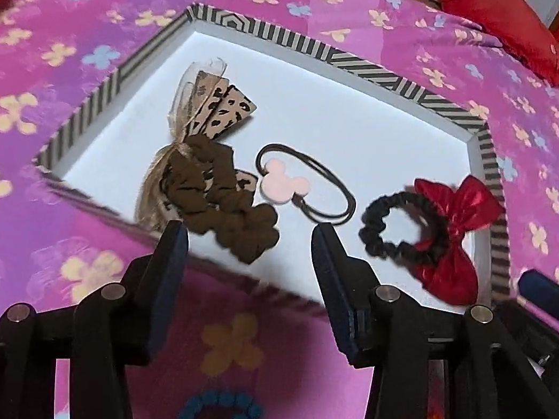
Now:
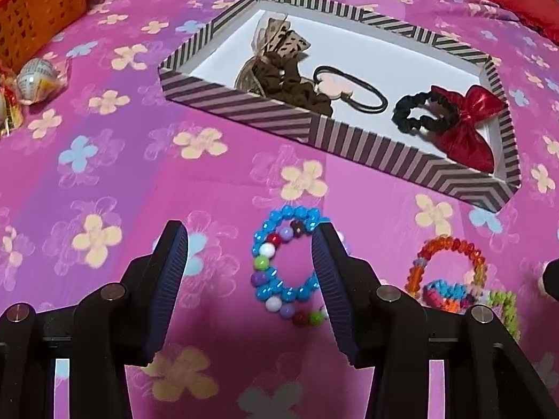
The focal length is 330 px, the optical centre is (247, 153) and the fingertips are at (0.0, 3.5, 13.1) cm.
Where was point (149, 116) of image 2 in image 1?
[33, 223]
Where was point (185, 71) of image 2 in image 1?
[69, 165]
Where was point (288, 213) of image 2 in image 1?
[209, 401]
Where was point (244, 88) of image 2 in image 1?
[148, 217]
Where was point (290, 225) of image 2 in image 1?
out of view
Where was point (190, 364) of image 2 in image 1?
out of view
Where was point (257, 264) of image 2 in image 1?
out of view
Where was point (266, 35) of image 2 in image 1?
[192, 100]
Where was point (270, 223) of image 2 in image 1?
[186, 414]
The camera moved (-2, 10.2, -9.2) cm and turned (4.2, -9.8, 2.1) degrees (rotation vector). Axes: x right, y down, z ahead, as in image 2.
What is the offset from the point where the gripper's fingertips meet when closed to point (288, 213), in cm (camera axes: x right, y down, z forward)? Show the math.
Same point in image 1: (209, 401)
Lens distortion: too large to triangulate
Depth: about 22.3 cm
Right of the camera = (x - centre x) * depth / focal length = (288 - 247) * 22.3 / 330 = 2.8 cm
Down from the camera = (y - centre y) * depth / focal length = (213 - 153) * 22.3 / 330 = 4.1 cm
From the fingertips = (right, down, depth) - fingertips = (2.8, 4.1, 22.3) - (0.0, 3.5, 13.1) = (2.8, 0.6, 9.2) cm
Would closing now pinch that exact spot? no
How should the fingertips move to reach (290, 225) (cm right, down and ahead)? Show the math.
Same point in image 1: out of view, so can't triangulate
Depth: about 21.1 cm
Right of the camera = (x - centre x) * depth / focal length = (290 - 247) * 21.1 / 330 = 2.7 cm
Down from the camera = (y - centre y) * depth / focal length = (225 - 153) * 21.1 / 330 = 4.6 cm
From the fingertips = (right, down, depth) - fingertips = (2.7, 4.6, 21.1) - (0.0, 3.5, 13.1) = (2.7, 1.1, 8.0) cm
Would closing now pinch that exact spot? no
